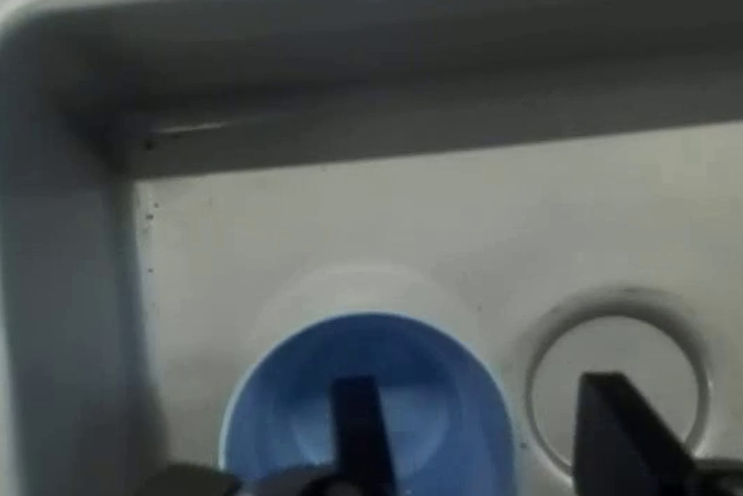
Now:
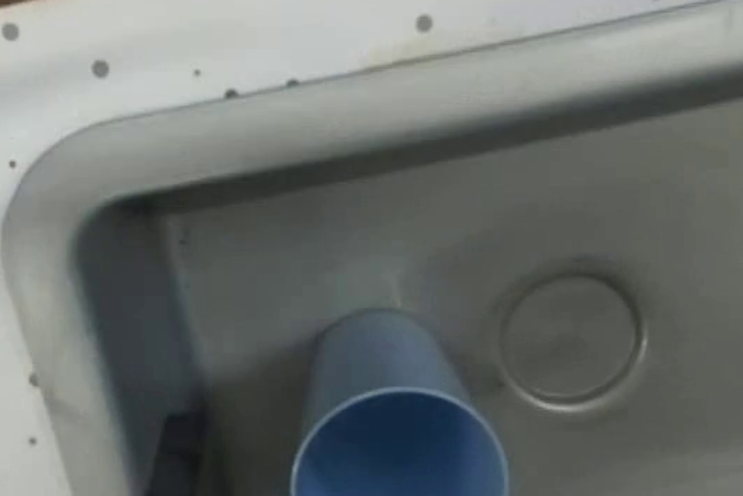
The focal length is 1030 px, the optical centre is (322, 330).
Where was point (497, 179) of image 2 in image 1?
[528, 154]
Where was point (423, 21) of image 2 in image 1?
out of view
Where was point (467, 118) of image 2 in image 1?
out of view
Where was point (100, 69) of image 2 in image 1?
out of view
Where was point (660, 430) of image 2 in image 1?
out of view
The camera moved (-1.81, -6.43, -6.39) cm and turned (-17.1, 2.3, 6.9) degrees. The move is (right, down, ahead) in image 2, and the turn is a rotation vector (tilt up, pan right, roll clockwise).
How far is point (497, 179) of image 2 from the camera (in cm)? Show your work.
Same point in image 1: (528, 154)
Lens distortion: small
Corrected for the turn = (528, 154) rotated by (17.1, -2.3, -6.9) degrees = (460, -211)
Disparity in y = -211 − 179 = -390 px
Pixels from centre = -211 − 330 = -541 px
Depth = (focal length × move down − pixels from centre × move ahead) ÷ disparity = (1030 × (-6.43) − (-541) × (-6.39)) ÷ (-390) = (-6622.9 − 3456.99) ÷ (-390) = -10079.89 ÷ (-390) = 25.8 cm
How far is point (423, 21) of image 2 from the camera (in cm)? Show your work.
Same point in image 1: out of view, so can't triangulate
Depth ≈ 19.5 cm
